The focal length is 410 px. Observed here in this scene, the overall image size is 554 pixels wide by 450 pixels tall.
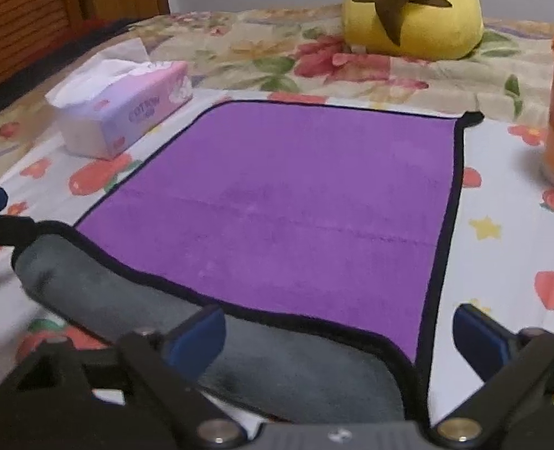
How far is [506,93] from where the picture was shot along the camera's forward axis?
0.466 m

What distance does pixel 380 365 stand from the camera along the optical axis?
171 mm

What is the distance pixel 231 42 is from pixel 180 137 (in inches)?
17.50

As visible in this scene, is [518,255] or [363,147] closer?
[518,255]

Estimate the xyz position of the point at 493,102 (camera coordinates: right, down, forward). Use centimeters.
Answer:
(26.6, -15.4, 44.2)

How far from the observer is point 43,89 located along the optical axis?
65.3cm

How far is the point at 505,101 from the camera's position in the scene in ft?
1.442

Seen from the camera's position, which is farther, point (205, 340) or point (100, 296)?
point (100, 296)

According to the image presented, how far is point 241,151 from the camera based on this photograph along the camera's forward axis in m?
0.380

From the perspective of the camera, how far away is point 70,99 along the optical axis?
0.408 metres

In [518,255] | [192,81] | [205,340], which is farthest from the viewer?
[192,81]

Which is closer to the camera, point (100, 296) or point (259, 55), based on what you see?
point (100, 296)

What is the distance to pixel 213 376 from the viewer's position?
198mm

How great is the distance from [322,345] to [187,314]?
0.084 m

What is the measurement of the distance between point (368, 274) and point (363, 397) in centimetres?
9.5

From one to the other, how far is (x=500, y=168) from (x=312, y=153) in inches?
6.64

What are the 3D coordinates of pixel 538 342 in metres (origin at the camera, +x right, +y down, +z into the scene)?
(0.058, 0.028, 0.076)

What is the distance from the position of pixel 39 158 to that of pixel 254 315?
38.9cm

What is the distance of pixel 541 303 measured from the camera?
0.209m

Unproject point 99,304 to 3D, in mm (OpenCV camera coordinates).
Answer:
(-113, 49, 238)

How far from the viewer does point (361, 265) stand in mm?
253

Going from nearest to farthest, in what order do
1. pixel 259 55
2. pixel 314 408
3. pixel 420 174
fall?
pixel 314 408 < pixel 420 174 < pixel 259 55

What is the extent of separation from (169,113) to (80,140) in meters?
0.117
